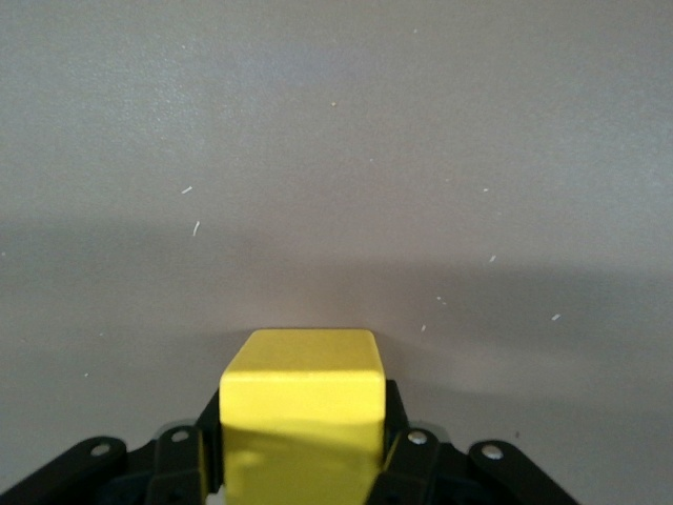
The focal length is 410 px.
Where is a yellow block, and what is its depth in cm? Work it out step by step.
Location: (302, 391)
Edge pixels: (221, 417), (384, 417)
Apparent size = 384 - 221 = 163 px
True size: about 4.8 cm
Depth = focal length * true size / apparent size = 410 * 4.8 / 163 = 12.1 cm
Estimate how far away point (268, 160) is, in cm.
16.0
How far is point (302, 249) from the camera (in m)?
0.164
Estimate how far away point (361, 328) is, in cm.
16.7
